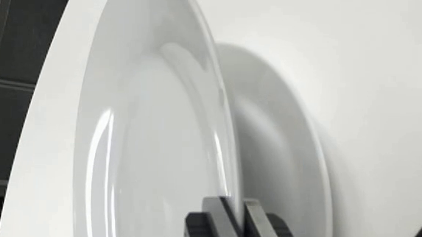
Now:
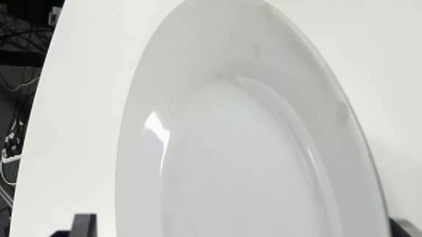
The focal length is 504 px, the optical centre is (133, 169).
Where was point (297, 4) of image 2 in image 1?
[254, 6]
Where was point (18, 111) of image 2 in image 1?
hidden
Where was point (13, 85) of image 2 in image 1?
hidden
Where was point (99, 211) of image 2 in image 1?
[76, 155]
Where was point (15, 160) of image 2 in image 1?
hidden
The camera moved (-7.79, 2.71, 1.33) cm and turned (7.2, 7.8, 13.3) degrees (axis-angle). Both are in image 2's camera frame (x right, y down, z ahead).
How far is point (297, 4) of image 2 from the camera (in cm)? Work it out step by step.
In image 1: (254, 6)
Lens distortion: small
Without the rotation = (254, 6) rotated by (-7.2, -7.8, -13.3) degrees = (150, 61)
Shift in x = 150 - 297 = -147 px
Pixels from centre = 150 - 133 = 17 px
Depth = (focal length × move right - pixels from centre × move ahead) / shift = (504 × (-7.79) - 17 × 1.33) / (-147) = (-3926.16 - 22.61) / (-147) = -3948.77 / (-147) = 26.9 cm
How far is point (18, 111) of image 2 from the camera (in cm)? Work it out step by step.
In image 1: hidden, so can't triangulate
Depth ≈ 226.7 cm
